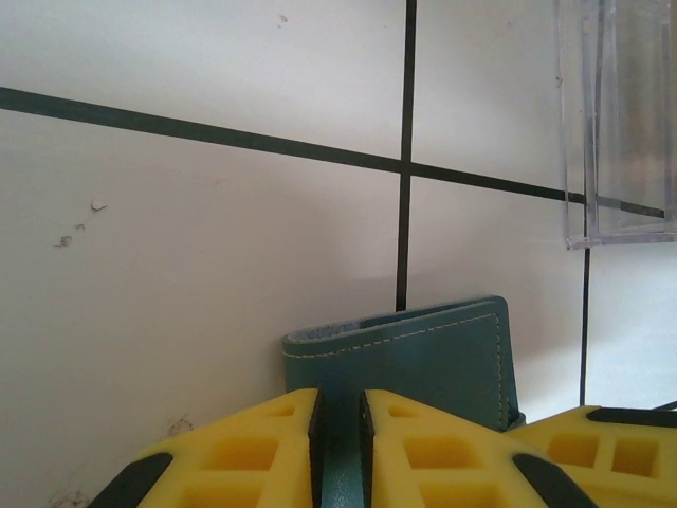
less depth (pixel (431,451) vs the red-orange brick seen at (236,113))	No red-orange brick in view.
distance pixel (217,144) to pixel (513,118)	4.3 in.
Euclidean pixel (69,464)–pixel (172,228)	2.0 in.
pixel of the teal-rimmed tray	Can't see any teal-rimmed tray.
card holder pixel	(424,355)
